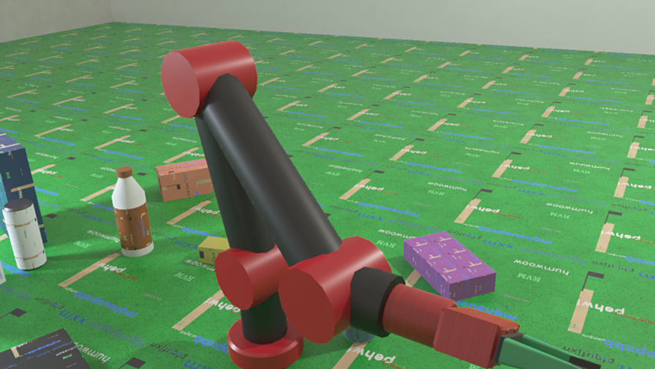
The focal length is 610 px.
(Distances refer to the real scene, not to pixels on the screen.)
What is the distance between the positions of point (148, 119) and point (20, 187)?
0.918 metres

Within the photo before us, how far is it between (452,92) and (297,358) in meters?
1.616

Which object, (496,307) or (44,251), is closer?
(496,307)

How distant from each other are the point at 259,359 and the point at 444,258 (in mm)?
400

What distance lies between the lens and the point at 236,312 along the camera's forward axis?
40.79 inches

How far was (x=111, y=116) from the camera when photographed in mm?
2177

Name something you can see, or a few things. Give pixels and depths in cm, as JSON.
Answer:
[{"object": "can", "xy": [24, 234], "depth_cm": 115.8}, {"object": "bottle", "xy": [131, 214], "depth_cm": 119.2}, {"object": "box", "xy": [184, 179], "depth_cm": 147.1}]

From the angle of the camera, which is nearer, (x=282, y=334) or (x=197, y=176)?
(x=282, y=334)

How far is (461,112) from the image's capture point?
207.3cm

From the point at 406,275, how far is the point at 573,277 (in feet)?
0.982

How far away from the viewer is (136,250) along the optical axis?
1.222m

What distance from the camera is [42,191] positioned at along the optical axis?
1557 millimetres

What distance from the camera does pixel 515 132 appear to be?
6.110ft

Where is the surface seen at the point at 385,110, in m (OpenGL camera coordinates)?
(0.202, 0.256, -2.120)

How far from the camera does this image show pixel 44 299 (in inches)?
43.05

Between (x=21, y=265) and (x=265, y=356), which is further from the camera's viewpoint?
(x=21, y=265)

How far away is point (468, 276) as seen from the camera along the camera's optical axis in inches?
41.13

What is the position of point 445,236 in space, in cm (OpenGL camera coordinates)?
(22.9, -10.0, -118.1)
